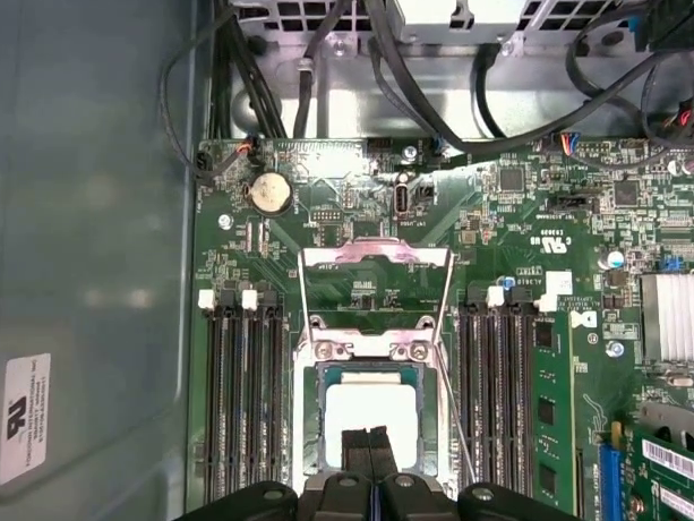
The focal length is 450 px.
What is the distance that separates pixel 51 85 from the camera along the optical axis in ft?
0.406

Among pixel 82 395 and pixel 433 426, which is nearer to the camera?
pixel 82 395

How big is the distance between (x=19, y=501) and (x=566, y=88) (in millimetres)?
292

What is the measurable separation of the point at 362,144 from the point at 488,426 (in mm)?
154

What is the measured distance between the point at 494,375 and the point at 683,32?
0.533 feet

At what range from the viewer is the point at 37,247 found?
118 millimetres

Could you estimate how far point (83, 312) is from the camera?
0.139 m

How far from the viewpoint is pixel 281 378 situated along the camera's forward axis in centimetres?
21.9

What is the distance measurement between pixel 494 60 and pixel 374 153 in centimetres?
8.6

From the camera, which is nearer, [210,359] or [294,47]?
[210,359]

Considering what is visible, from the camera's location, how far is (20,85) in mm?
113

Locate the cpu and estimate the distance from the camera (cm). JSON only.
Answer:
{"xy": [371, 399], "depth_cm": 21.2}

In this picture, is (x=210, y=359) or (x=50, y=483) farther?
(x=210, y=359)

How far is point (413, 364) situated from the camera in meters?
0.217

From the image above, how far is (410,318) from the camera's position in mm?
224

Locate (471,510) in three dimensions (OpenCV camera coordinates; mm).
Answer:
(27, 55, 97)

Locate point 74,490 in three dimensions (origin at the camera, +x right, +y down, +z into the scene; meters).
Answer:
(-0.083, 0.070, 0.134)

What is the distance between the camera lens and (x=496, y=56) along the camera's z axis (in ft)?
0.827
